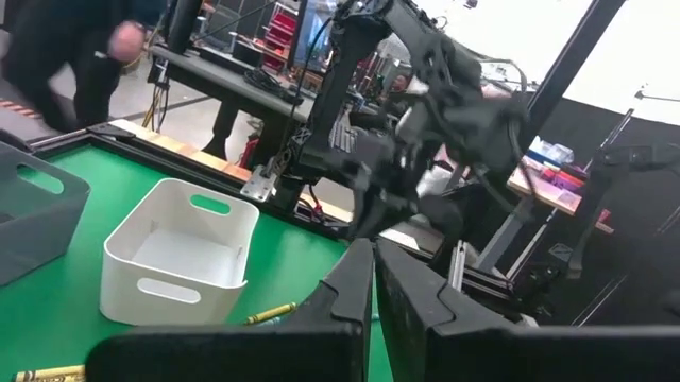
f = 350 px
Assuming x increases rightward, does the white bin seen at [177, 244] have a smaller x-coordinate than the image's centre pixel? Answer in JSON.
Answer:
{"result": "yes"}
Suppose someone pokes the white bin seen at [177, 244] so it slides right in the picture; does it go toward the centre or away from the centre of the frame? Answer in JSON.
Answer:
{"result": "toward the centre"}
